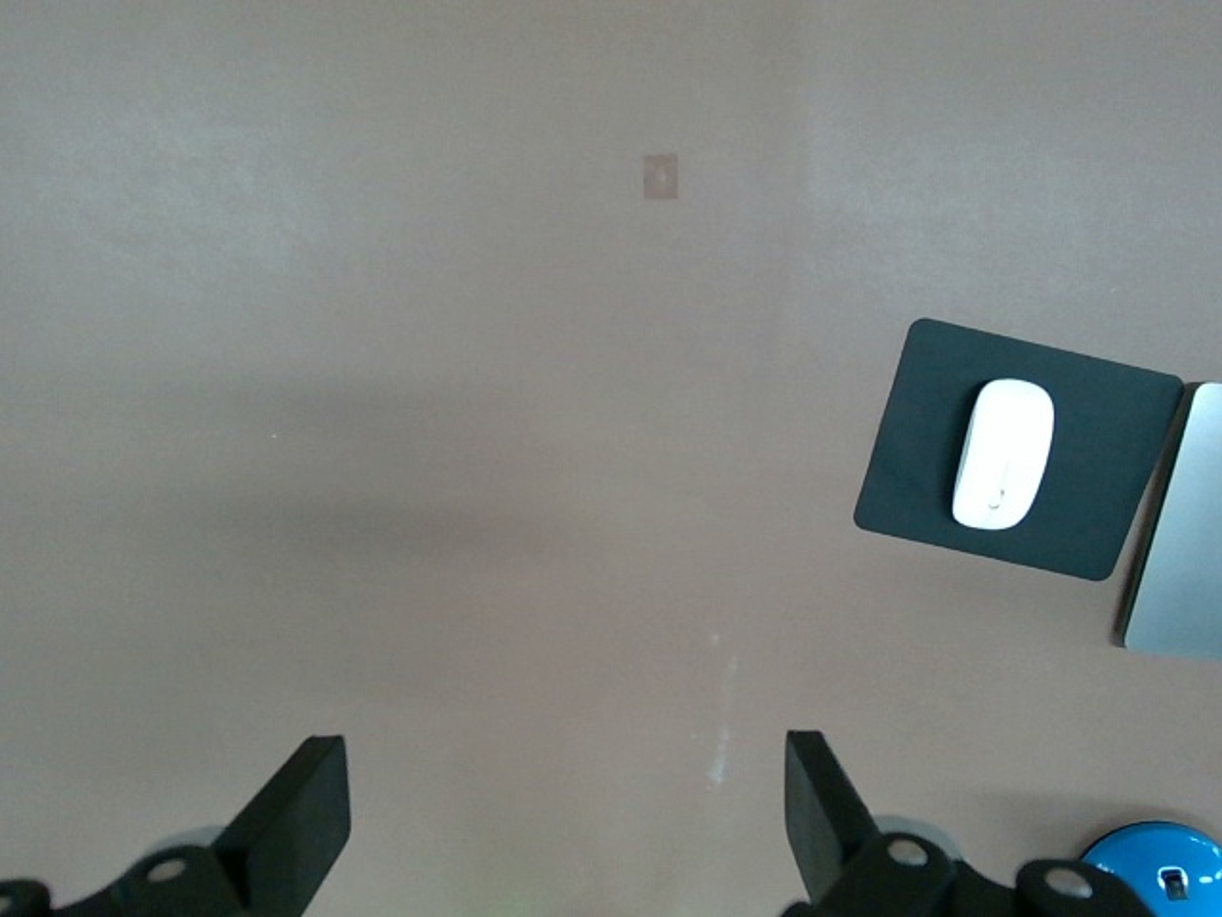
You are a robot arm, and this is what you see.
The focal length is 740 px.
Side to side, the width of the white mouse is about 6.0 cm.
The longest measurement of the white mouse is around 10.9 cm.
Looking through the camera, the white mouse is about 52.4 cm away.
